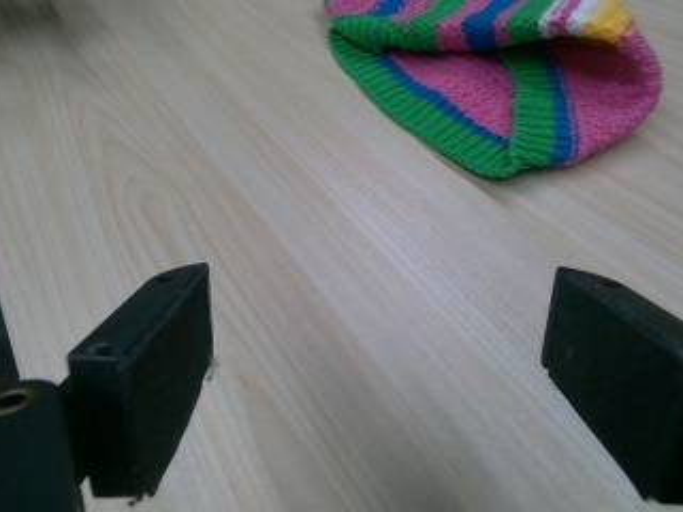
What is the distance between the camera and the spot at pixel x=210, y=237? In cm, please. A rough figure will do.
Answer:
19 centimeters
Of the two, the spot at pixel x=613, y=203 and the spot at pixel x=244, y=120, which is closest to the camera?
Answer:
the spot at pixel x=613, y=203
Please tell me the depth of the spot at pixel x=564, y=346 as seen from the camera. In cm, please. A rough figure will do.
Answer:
9 centimeters
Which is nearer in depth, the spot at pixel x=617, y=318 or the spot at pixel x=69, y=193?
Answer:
the spot at pixel x=617, y=318
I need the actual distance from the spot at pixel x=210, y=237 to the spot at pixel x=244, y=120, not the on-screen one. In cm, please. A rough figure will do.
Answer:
7 centimeters
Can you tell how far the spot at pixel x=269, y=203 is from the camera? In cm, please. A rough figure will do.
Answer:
20 centimeters
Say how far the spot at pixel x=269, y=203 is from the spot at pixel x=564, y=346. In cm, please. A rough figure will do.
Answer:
13 centimeters
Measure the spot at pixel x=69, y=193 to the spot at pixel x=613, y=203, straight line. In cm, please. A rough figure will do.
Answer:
23 centimeters
